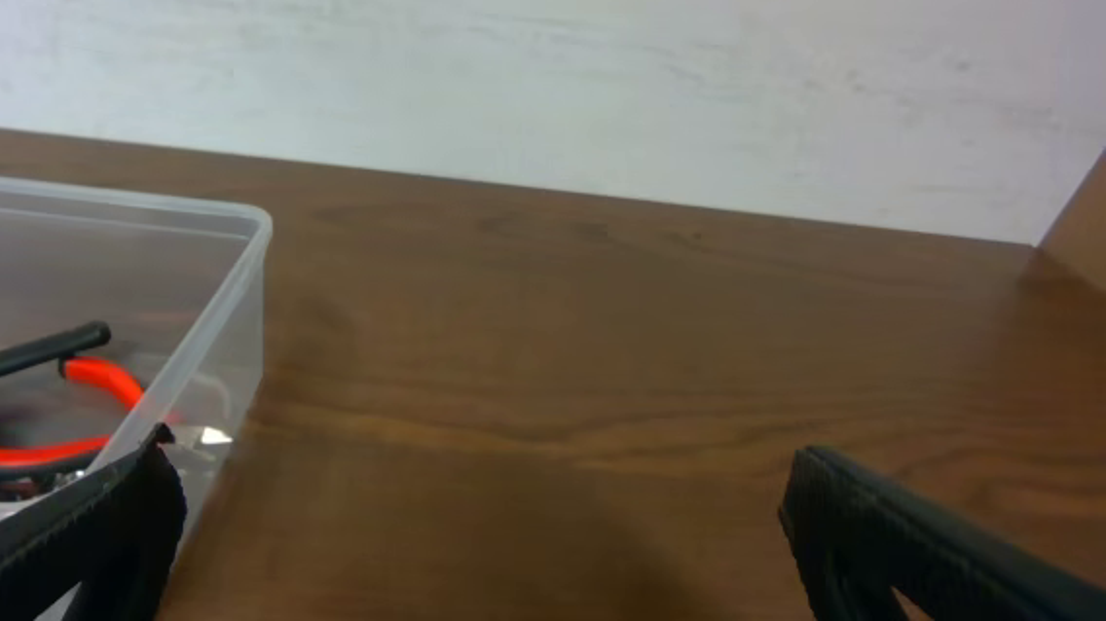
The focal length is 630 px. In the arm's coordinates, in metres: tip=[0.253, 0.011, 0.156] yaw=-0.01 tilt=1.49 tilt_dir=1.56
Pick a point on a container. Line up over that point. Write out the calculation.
Container: pixel (4, 259)
Where the gripper would land: below the image
Error right in the image ≈ -0.244 m
Error up in the image ≈ 0.221 m
Image right, in the arm's axes = (cos(yaw), sin(yaw)) = (cos(-0.01), sin(-0.01)) = (1.000, -0.010)
Image up, in the arm's axes = (-sin(yaw), cos(yaw)) = (0.010, 1.000)
Move = error right * image right + error up * image up = -0.244 * (1.000, -0.010) + 0.221 * (0.010, 1.000) = (-0.242, 0.223) m
Target = tip + move = (0.253, 0.011) + (-0.242, 0.223) = (0.011, 0.234) m
Distance to move = sqrt((-0.242)^2 + 0.223^2) = 0.329 m
Lined up to begin with (within 0.02 m)? 0.329 >= 0.02, so no
